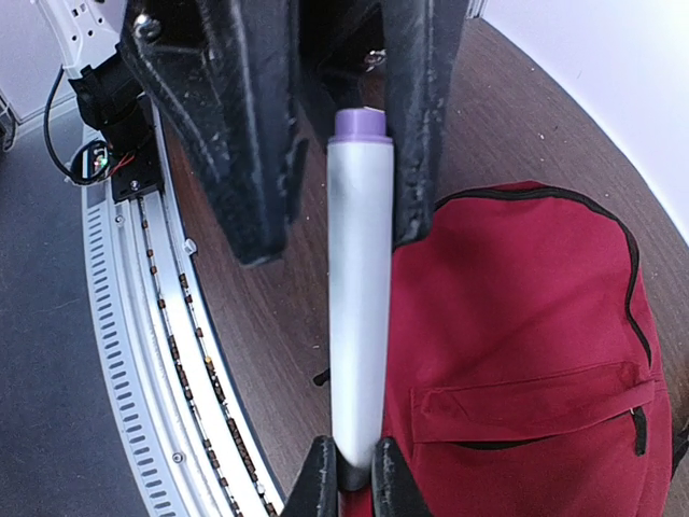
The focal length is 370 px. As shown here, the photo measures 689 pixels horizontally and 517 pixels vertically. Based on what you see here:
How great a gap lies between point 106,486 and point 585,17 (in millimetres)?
975

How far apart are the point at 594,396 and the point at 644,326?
0.426 feet

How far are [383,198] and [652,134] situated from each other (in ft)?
2.24

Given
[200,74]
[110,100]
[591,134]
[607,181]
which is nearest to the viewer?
[200,74]

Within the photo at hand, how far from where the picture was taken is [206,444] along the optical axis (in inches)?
11.25

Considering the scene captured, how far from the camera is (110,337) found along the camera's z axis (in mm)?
315

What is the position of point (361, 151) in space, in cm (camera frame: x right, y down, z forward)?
(0.2, -1.9, 6.5)

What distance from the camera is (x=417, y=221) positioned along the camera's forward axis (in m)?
0.07

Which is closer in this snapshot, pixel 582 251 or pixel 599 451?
pixel 599 451

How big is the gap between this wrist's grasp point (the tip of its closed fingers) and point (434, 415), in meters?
0.13

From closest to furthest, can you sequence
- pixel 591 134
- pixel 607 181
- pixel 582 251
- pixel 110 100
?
pixel 582 251
pixel 110 100
pixel 607 181
pixel 591 134

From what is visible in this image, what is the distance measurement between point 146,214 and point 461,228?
34.5 cm

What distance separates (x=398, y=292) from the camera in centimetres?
28.6

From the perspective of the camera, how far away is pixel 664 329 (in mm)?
368

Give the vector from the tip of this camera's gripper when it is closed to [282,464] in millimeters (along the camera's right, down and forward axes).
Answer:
(-62, 130, 192)

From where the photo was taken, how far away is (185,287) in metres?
0.36

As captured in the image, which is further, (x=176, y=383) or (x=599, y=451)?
(x=176, y=383)

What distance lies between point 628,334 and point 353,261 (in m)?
0.36

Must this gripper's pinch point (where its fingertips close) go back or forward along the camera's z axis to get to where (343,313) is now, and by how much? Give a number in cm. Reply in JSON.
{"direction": "back", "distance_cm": 1.9}

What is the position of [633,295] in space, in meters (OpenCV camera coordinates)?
(0.296, 0.041, 0.301)

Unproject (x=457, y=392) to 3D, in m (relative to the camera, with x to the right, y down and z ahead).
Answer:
(0.078, 0.099, 0.246)

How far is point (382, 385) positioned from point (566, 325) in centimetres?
26.6

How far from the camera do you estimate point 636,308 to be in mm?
300

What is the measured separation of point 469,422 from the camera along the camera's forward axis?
8.04 inches

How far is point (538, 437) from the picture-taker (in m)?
0.19

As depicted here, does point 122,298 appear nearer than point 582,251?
No

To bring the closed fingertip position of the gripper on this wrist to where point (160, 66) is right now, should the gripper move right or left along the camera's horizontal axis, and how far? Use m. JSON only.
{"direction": "left", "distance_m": 0.045}
